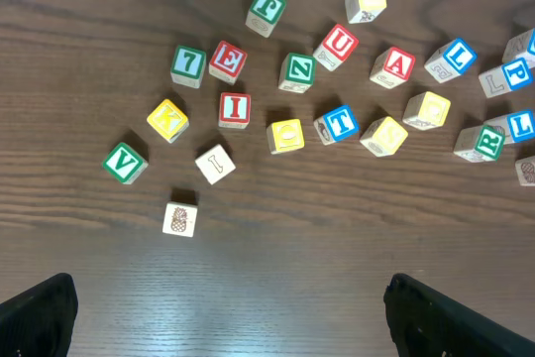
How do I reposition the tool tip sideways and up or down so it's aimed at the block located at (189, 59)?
Left 3.8cm; up 3.7cm.
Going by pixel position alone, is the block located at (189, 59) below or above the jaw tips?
Above.
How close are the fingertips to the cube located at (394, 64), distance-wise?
33.7cm.
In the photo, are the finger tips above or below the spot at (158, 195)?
Below.
